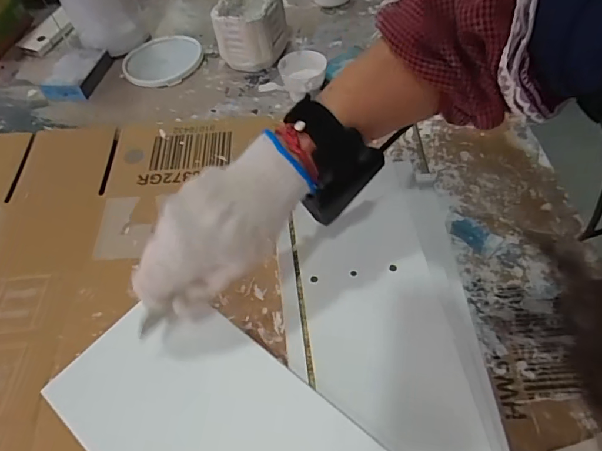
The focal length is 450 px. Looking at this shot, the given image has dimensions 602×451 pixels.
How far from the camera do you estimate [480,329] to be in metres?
0.396

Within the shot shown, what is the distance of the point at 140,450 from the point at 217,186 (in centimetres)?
17.0

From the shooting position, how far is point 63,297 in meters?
0.454

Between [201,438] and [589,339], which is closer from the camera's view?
[201,438]

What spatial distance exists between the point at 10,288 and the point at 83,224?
0.317 ft

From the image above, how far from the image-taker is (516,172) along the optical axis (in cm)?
49.8

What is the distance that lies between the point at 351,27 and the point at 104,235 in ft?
1.662

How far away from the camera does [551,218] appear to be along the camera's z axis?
0.460 m

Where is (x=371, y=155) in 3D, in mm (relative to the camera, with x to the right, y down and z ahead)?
(55, -54, 346)

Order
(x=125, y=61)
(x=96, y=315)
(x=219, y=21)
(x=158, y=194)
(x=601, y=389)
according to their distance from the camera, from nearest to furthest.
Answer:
(x=601, y=389) < (x=96, y=315) < (x=158, y=194) < (x=219, y=21) < (x=125, y=61)

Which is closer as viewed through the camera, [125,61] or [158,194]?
[158,194]

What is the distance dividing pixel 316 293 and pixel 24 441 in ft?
0.897

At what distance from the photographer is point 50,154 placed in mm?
567

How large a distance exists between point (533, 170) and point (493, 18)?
293mm

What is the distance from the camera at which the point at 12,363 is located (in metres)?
0.414

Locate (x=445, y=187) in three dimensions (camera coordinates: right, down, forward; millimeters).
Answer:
(161, -43, 495)

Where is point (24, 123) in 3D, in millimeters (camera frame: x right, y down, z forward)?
(-399, -148, 647)

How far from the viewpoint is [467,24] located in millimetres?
259

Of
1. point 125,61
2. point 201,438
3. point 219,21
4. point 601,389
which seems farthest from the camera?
point 125,61

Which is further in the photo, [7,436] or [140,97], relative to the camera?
[140,97]

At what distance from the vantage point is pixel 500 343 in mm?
387

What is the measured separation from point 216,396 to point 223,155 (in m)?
0.331

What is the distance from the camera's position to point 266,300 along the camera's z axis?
0.433 meters
